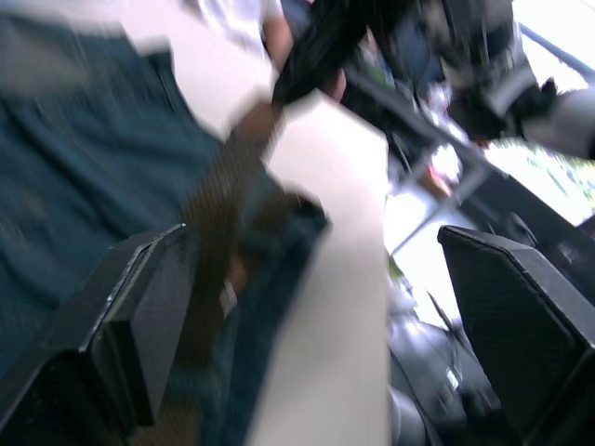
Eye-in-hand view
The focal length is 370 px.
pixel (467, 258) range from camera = 9 centimetres.
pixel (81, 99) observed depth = 31 centimetres.
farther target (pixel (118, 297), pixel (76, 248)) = Pixel (76, 248).
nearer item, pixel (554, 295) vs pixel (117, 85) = Pixel (554, 295).
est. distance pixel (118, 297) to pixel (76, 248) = 19 centimetres.
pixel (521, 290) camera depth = 7 centimetres.
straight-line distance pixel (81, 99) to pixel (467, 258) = 33 centimetres.
